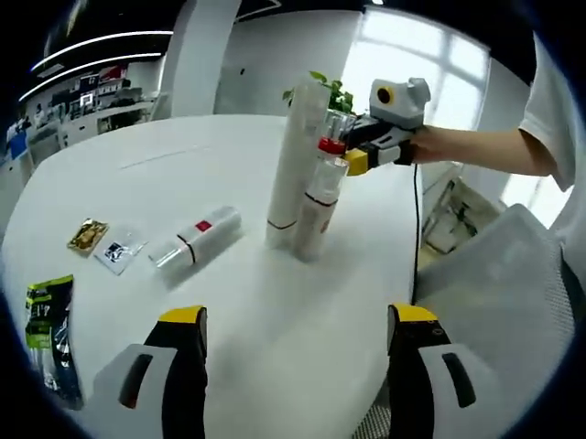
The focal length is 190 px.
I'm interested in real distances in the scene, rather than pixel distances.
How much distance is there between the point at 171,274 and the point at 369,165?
0.825 ft

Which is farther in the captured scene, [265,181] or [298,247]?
[265,181]

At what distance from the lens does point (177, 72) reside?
1613 millimetres

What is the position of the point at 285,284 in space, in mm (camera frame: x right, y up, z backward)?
(-13, -69, -196)

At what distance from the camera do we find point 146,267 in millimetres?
158

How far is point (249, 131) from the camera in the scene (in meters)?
0.73

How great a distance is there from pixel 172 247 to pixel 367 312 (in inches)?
8.46

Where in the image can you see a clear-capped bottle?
(194, 237)

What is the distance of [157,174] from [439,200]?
92.40 inches

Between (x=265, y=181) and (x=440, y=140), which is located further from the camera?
(x=265, y=181)

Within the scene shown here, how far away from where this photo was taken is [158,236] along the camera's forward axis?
0.646 ft

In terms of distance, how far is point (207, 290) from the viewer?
0.541 ft

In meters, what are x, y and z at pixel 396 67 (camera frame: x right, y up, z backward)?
(1.167, 1.799, -1.535)

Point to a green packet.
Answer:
(41, 320)

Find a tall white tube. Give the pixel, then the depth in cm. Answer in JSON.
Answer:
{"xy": [294, 157], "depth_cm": 17.1}

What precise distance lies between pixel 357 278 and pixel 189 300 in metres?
0.19

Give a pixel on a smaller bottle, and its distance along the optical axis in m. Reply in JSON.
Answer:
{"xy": [320, 203], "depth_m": 0.183}

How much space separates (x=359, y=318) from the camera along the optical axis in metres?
0.18

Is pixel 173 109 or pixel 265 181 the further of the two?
pixel 173 109

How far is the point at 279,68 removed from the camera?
2.24 metres

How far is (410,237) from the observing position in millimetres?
341

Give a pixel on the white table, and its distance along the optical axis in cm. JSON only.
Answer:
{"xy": [137, 173], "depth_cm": 29.5}

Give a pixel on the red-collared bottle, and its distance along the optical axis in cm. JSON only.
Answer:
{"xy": [331, 137], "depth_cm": 20.2}
